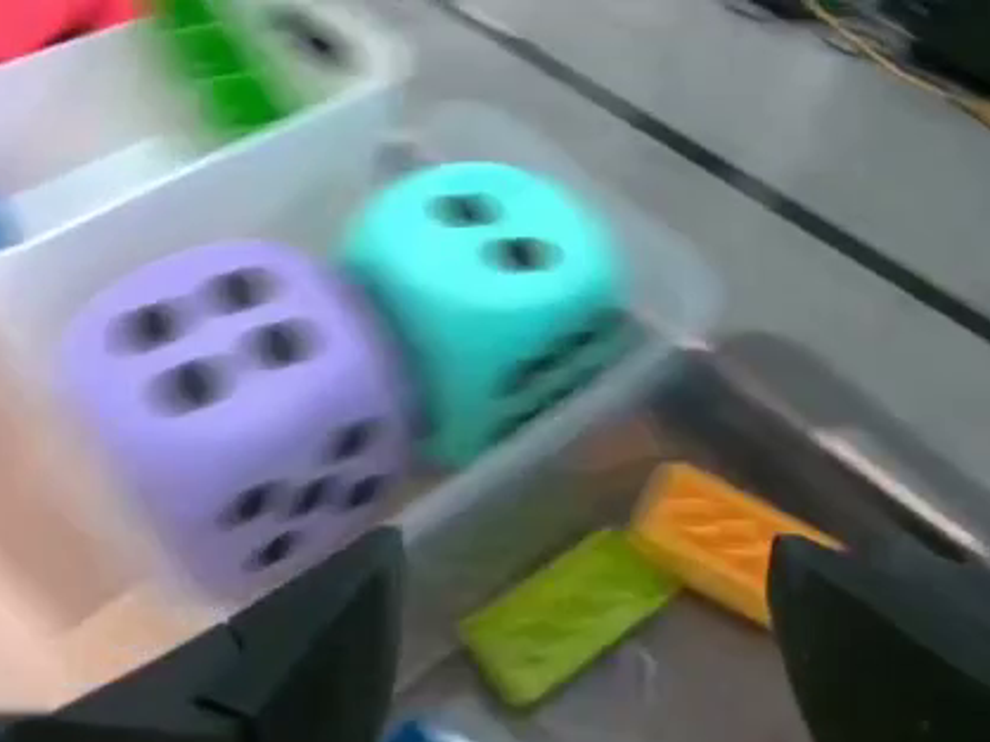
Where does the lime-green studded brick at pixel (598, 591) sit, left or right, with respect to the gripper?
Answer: Right
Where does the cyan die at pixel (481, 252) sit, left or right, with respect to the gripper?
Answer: Left
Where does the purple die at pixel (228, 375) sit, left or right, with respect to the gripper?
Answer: Left
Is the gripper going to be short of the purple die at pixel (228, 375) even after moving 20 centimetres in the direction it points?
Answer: No
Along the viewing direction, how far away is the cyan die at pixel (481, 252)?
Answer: Around 24.5 centimetres
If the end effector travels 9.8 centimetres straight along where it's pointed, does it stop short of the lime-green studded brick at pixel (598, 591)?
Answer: Yes
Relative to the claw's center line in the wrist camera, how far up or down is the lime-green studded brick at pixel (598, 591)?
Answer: 8.7 centimetres down
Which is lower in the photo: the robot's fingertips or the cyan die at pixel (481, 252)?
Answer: The robot's fingertips
